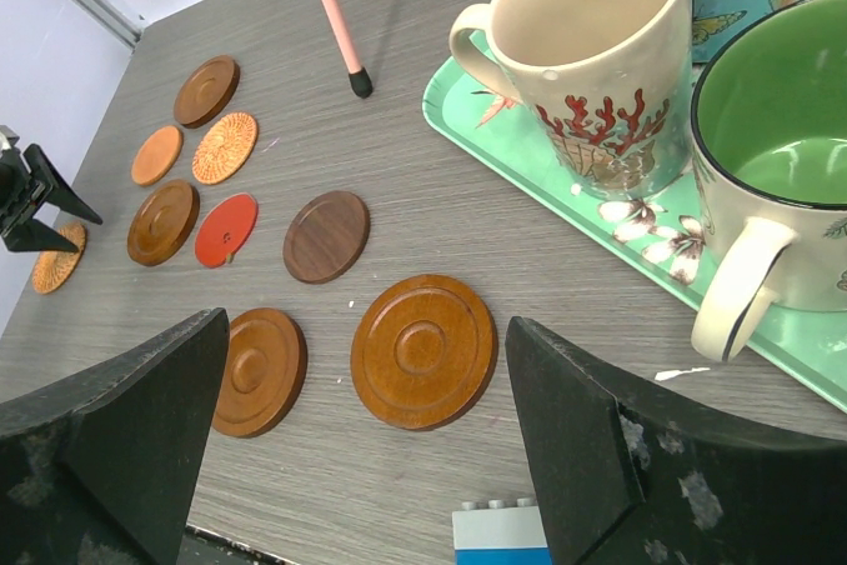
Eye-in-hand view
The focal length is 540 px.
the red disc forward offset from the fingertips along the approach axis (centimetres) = 31.0
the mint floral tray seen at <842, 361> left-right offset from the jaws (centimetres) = right: 22.7
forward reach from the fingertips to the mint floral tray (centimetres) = 4.6
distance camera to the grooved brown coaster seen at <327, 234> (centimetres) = 47.3
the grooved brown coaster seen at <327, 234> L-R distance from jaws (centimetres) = left: 3.7
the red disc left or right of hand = left
